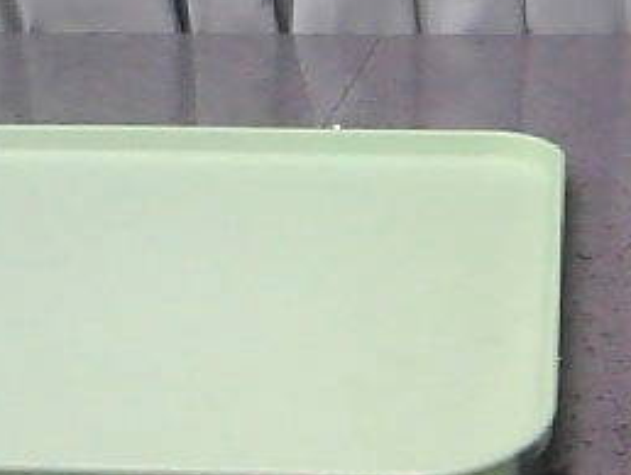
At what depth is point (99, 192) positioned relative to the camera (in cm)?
49.3

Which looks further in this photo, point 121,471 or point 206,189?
point 206,189

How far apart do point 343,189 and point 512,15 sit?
29.9 centimetres

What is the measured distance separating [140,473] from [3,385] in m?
0.08

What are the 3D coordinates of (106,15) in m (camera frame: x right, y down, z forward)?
(-0.130, -0.140, 0.792)

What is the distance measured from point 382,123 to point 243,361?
0.785 ft

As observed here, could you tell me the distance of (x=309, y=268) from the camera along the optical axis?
41.5 centimetres

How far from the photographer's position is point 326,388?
0.34 meters

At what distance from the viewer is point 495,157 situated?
501 millimetres

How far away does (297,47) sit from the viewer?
72.1 cm

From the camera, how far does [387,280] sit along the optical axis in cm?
40.0

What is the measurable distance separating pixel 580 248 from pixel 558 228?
0.01 m

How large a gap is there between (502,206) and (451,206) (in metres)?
0.02

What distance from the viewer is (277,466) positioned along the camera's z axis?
0.992 ft

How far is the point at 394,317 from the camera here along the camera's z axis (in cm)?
37.4

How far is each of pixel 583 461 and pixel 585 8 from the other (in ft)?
1.55

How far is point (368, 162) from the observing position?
50.9cm

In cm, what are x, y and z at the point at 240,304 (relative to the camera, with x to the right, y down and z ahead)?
(-2.3, 2.1, 39.0)

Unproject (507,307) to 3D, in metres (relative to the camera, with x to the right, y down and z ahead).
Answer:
(0.060, 0.022, 0.374)
